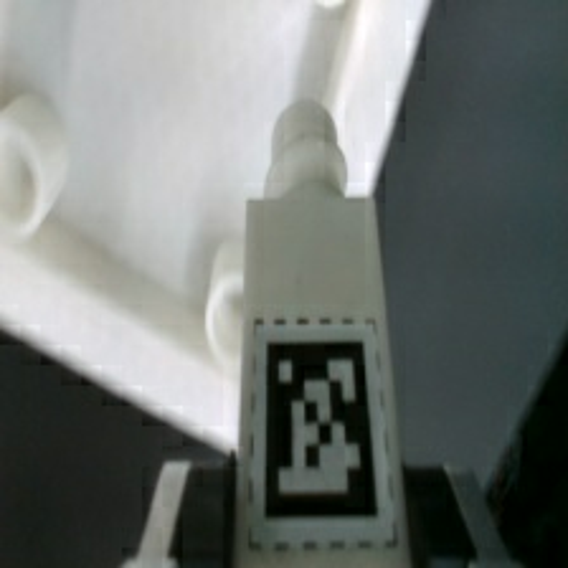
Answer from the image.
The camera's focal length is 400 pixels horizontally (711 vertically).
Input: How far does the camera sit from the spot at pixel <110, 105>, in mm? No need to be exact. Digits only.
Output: 213
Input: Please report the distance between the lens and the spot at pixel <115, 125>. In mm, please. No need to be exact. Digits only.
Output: 216
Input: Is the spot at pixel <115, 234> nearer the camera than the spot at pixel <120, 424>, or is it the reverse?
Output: spot at pixel <115, 234>
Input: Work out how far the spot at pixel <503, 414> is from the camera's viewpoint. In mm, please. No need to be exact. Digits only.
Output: 275
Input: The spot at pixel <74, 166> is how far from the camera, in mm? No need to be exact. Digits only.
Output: 221
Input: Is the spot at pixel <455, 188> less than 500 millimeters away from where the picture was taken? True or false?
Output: true
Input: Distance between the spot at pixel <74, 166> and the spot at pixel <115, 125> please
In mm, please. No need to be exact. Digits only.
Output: 27
